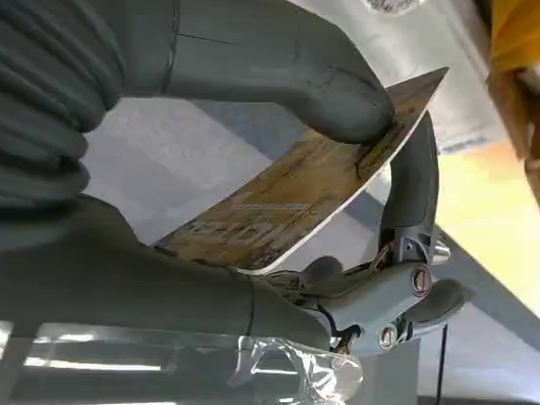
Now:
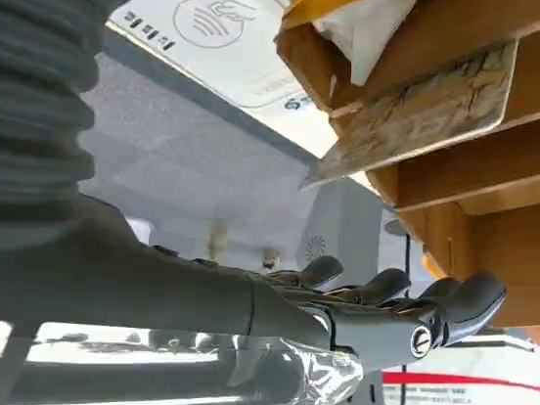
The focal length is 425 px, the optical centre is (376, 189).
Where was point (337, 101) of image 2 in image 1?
[538, 150]
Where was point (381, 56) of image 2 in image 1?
out of view
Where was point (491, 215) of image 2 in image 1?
out of view
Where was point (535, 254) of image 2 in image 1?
out of view
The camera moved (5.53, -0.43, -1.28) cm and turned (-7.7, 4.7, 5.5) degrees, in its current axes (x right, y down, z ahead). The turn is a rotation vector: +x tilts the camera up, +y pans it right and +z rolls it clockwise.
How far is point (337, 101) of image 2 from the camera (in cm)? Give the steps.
Same point in image 1: (538, 150)
Lens distortion: small
Without the rotation = (538, 150) rotated by (7.7, -4.7, -5.5) degrees = (495, 79)
Parallax in x = 495 - 337 = 158 px
Pixels from centre = 495 - 376 = 119 px
Depth = (focal length × move right - pixels from centre × move ahead) / parallax = (425 × 5.53 - 119 × (-1.28)) / 158 = (2350.25 - (-152.32)) / 158 = 2502.57 / 158 = 15.8 cm
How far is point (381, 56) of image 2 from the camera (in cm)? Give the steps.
Same point in image 1: out of view, so can't triangulate
Depth by eye ≈ 15.0 cm
